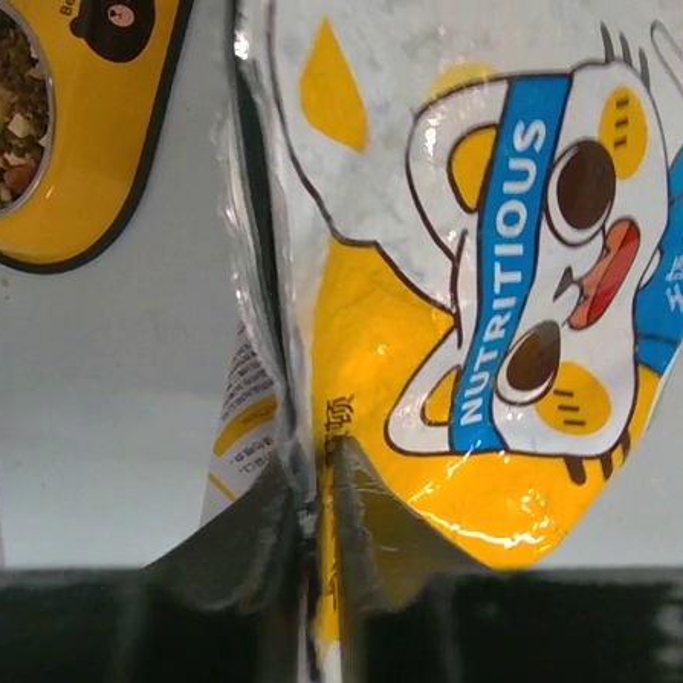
Input: What's the approach-axis offset to the yellow feeder at column 107, row 42 from the fingertips? Tell me briefly.
Output: 31.3 centimetres more.
Input: Is the yellow feeder at column 107, row 42 positioned to the left or right of the gripper in this frame? Answer in a sentence.
Output: Pretty sure it's left.
